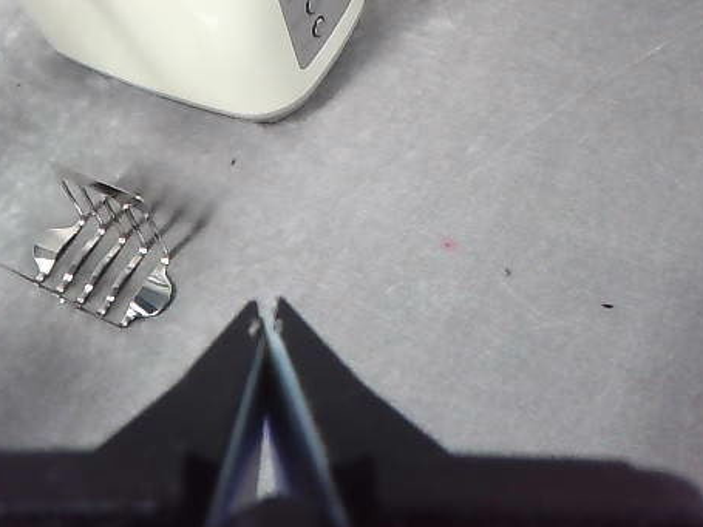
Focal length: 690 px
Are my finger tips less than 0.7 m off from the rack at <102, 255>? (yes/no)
Yes
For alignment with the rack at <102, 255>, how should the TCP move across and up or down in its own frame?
0.112 m left, 0.145 m down
